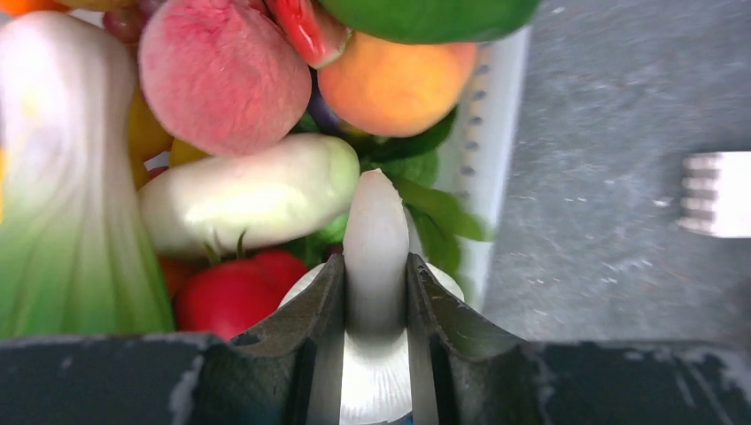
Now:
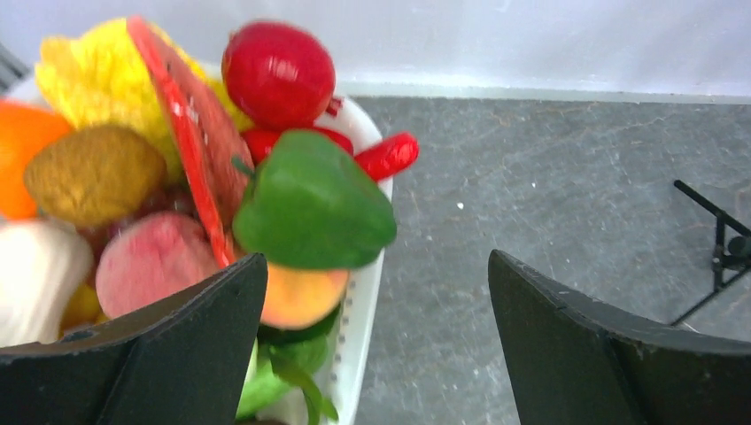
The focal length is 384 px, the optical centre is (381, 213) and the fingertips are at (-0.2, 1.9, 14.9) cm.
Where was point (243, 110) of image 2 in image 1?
out of view
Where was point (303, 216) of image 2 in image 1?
out of view
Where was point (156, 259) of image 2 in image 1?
[207, 46]
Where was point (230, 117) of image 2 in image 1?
out of view
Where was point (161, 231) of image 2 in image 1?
[202, 2]
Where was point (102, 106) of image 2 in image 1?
out of view
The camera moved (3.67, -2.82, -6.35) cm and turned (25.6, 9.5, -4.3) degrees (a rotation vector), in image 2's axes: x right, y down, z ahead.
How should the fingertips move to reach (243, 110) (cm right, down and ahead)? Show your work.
In image 1: out of view, so can't triangulate
Estimated depth ≈ 25.3 cm
Right of the camera = (x − centre x) × depth ÷ focal length = (243 − 381) × 25.3 ÷ 384 = -9.1 cm
Down from the camera = (y − centre y) × depth ÷ focal length = (110 − 213) × 25.3 ÷ 384 = -6.8 cm
From the fingertips = (right, down, depth) − fingertips = (-9.1, -6.8, 25.3) − (-0.2, 1.9, 14.9) = (-8.9, -8.7, 10.4) cm
Between the fingers? no
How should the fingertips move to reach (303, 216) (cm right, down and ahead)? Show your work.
In image 1: out of view, so can't triangulate
Estimated depth ≈ 18.7 cm
Right of the camera = (x − centre x) × depth ÷ focal length = (303 − 381) × 18.7 ÷ 384 = -3.8 cm
Down from the camera = (y − centre y) × depth ÷ focal length = (216 − 213) × 18.7 ÷ 384 = 0.1 cm
From the fingertips = (right, down, depth) − fingertips = (-3.8, 0.1, 18.7) − (-0.2, 1.9, 14.9) = (-3.6, -1.8, 3.8) cm
Between the fingers? no
